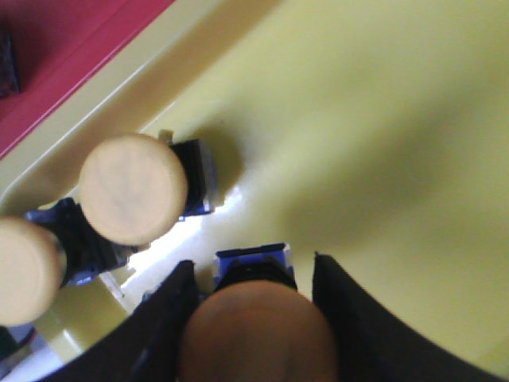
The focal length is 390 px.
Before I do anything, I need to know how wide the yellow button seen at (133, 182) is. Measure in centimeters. 3.8 centimeters
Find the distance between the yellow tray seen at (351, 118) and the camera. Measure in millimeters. 205 millimeters
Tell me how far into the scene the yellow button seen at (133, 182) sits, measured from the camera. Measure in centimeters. 13.8 centimeters
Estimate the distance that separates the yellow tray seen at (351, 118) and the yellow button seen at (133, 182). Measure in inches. 4.7 inches
